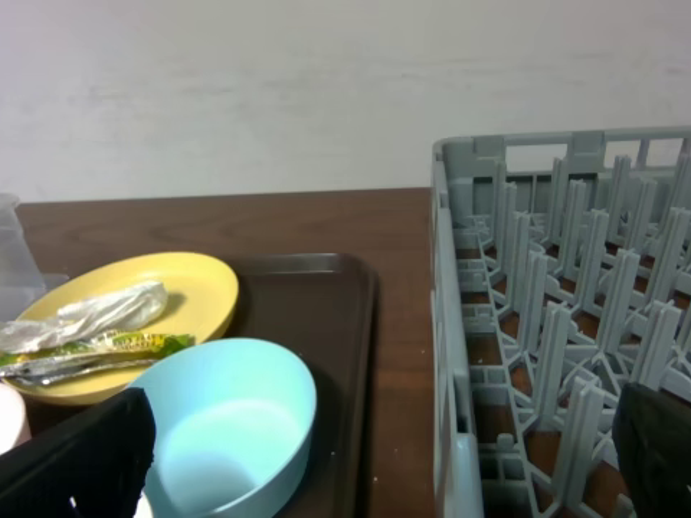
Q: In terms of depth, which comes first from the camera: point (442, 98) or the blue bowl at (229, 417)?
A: The blue bowl at (229, 417).
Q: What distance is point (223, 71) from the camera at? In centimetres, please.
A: Roughly 55 centimetres.
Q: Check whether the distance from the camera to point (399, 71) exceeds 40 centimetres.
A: Yes.
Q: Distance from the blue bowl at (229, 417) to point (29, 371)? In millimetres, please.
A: Roughly 154 millimetres.
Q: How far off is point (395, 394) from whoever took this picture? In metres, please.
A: Roughly 0.31 metres.
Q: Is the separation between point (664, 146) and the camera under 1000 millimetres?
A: Yes.
